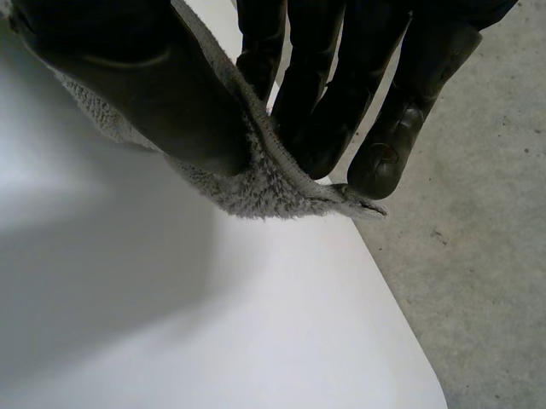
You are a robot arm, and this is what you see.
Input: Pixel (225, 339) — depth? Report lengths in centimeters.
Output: About 19.5 cm.
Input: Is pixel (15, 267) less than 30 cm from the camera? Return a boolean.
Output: True
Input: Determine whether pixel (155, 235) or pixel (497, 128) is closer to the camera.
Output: Pixel (155, 235).
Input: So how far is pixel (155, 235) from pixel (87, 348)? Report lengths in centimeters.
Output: About 7.0 cm.
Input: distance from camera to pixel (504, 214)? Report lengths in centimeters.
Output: About 47.3 cm.
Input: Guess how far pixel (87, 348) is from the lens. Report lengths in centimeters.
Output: About 13.4 cm.
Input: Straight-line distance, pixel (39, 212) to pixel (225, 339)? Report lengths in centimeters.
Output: About 11.8 cm.
